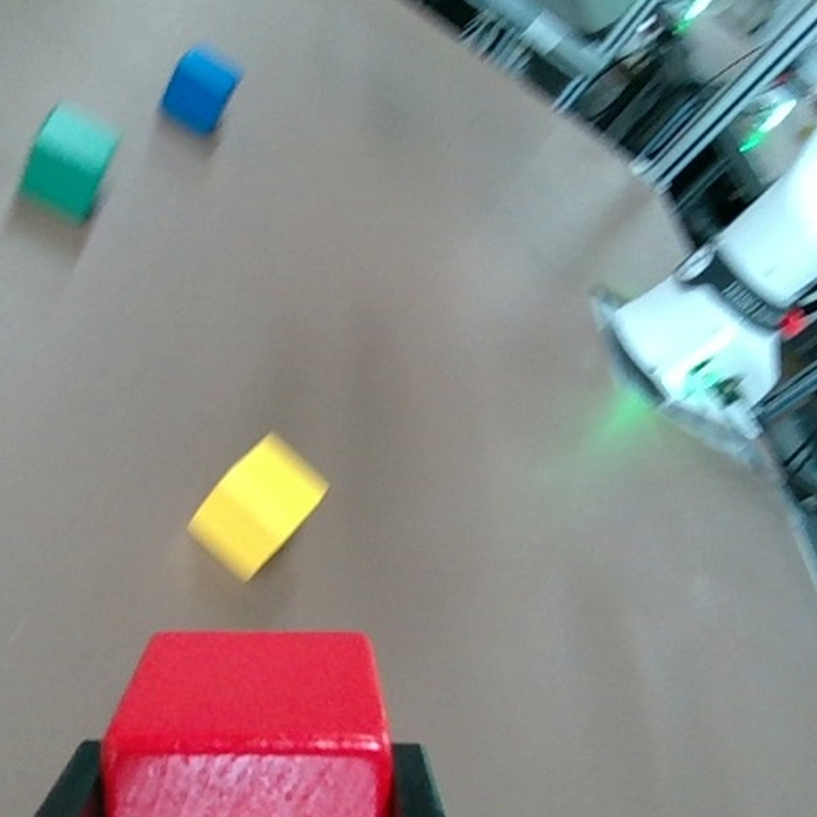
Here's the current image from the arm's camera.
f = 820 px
The block at pixel (244, 746) is fixed. To meet it, should the blue cube at pixel (202, 80) go farther from the camera or closer to the camera? Pick one of those two.
[A] closer
[B] farther
=> [A]
Thinking about the green cube at pixel (76, 143), would the block at pixel (244, 746) need to go farther away from the camera or closer to the camera to end up in the same spot?
[A] closer
[B] farther
=> [B]
Pick right or left: which side of the blue cube at pixel (202, 80) is the green cube at pixel (76, 143) on in the image?
[A] left
[B] right
=> [A]
To get to the block at pixel (244, 746), what vertical direction in the photo does the green cube at pixel (76, 143) need to move in?
[A] down
[B] up
=> [A]
Image-space vertical direction of the blue cube at pixel (202, 80) relative to the block at pixel (244, 746): up or down?
[A] down
[B] up
=> [B]
So in this shot, is the block at pixel (244, 746) right or left of the green cube at pixel (76, 143)?
[A] left
[B] right
=> [B]
Does the green cube at pixel (76, 143) measure less than 110 mm in width?
[A] No
[B] Yes
=> [B]
